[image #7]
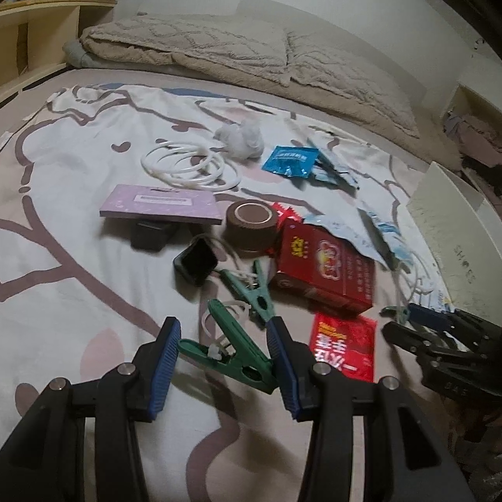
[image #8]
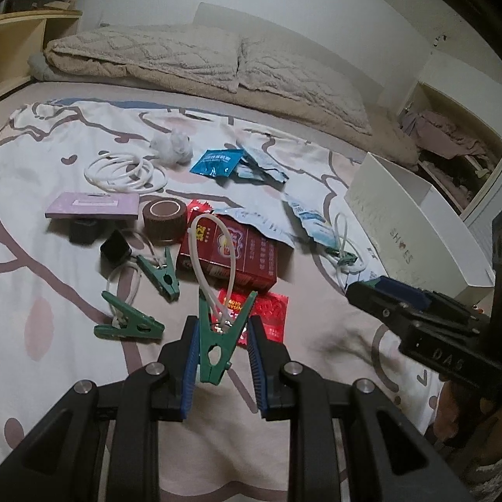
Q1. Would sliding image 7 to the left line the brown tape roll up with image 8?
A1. yes

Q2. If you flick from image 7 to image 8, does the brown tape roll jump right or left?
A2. left

